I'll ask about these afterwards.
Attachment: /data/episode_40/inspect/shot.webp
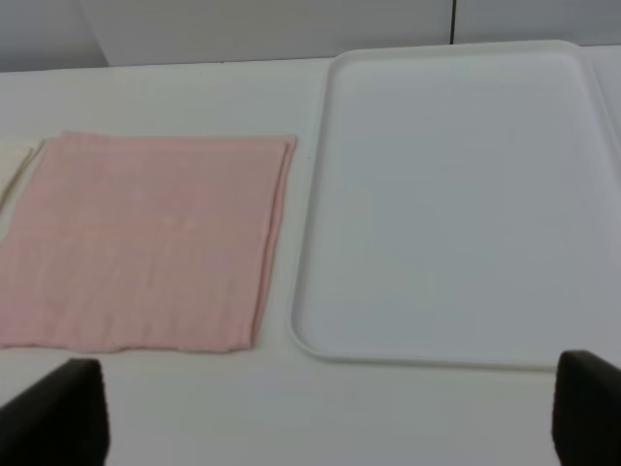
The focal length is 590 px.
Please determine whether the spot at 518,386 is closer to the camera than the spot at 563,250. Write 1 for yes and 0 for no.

1

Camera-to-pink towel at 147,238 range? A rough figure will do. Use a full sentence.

From the viewpoint of this photo, the pink towel at 147,238 is 20in away.

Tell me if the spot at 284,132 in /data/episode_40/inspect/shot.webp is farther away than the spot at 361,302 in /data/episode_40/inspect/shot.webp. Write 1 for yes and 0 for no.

1

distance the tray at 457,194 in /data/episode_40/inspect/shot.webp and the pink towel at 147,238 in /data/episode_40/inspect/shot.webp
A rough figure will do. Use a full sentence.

The distance separating the tray at 457,194 in /data/episode_40/inspect/shot.webp and the pink towel at 147,238 in /data/episode_40/inspect/shot.webp is roughly 11in.

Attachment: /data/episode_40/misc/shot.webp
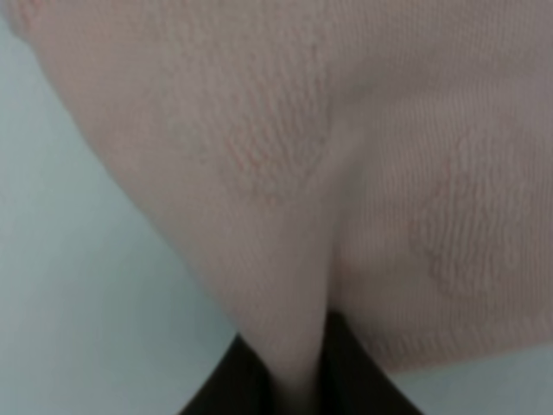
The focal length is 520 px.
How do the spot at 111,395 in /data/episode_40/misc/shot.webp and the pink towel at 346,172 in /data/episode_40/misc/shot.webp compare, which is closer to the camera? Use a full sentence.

Of the spot at 111,395 in /data/episode_40/misc/shot.webp and the pink towel at 346,172 in /data/episode_40/misc/shot.webp, the camera is closer to the pink towel at 346,172 in /data/episode_40/misc/shot.webp.

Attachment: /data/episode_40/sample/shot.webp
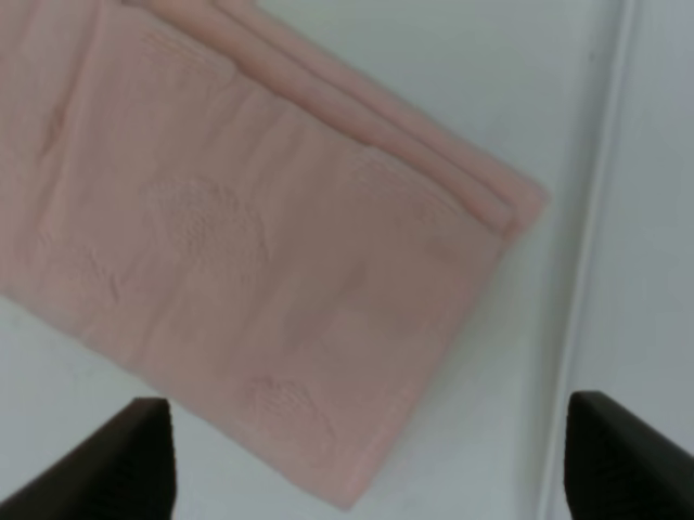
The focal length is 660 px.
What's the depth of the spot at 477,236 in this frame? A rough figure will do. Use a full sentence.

The distance from the camera to the spot at 477,236 is 9in.

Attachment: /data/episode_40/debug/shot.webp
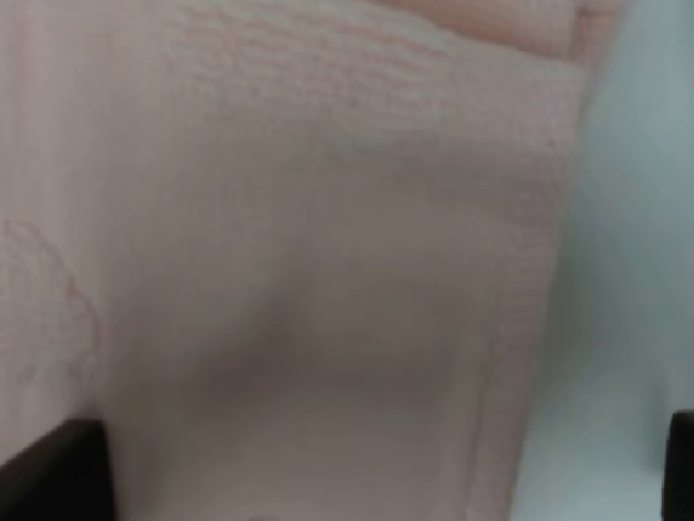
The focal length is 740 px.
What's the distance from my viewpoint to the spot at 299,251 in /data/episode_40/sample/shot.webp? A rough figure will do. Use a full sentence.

Seen from the camera, the spot at 299,251 in /data/episode_40/sample/shot.webp lies at a depth of 9in.

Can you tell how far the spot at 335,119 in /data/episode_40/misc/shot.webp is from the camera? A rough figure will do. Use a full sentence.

The depth of the spot at 335,119 in /data/episode_40/misc/shot.webp is 4in.

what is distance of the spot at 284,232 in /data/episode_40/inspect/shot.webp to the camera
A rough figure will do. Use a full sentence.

The spot at 284,232 in /data/episode_40/inspect/shot.webp is at a depth of 20in.

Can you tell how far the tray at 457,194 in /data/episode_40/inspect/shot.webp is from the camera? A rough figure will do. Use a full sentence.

The estimated depth of the tray at 457,194 in /data/episode_40/inspect/shot.webp from the camera is 20in.

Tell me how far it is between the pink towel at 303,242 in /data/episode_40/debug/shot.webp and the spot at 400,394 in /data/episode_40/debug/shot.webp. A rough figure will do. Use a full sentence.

Taking depth into account, the pink towel at 303,242 in /data/episode_40/debug/shot.webp and the spot at 400,394 in /data/episode_40/debug/shot.webp are 1in apart.

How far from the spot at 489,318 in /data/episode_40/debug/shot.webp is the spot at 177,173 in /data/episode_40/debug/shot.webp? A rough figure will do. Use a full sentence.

In the real scene, the spot at 177,173 in /data/episode_40/debug/shot.webp and the spot at 489,318 in /data/episode_40/debug/shot.webp are separated by 2in, point to point.

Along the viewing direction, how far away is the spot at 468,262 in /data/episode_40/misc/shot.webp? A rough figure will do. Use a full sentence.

The estimated depth of the spot at 468,262 in /data/episode_40/misc/shot.webp from the camera is 5in.

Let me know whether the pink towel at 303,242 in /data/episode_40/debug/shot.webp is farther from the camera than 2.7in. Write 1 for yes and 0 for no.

1

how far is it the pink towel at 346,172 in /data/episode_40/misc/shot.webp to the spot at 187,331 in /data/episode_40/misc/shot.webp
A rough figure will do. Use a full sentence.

A straight line from the pink towel at 346,172 in /data/episode_40/misc/shot.webp to the spot at 187,331 in /data/episode_40/misc/shot.webp would be 2in long.

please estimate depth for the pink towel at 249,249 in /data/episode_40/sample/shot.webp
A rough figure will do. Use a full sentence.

The range from the camera to the pink towel at 249,249 in /data/episode_40/sample/shot.webp is 9in.

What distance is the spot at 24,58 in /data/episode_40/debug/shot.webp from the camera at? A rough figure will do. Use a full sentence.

The distance from the camera to the spot at 24,58 in /data/episode_40/debug/shot.webp is 4in.

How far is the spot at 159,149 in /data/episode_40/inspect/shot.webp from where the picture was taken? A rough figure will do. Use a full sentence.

In camera coordinates, the spot at 159,149 in /data/episode_40/inspect/shot.webp has a depth of 23in.

